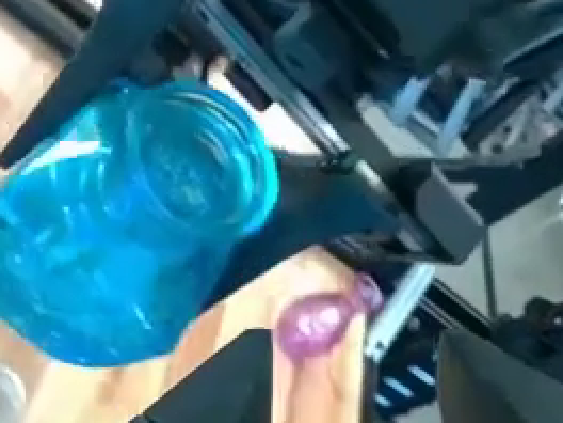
Find the true width of the blue vase at (116, 216).
Approx. 6.4 cm
If you measured straight from the blue vase at (116, 216) to the pink vase at (320, 312) with a ruler, what would you get?
Approx. 48.1 cm
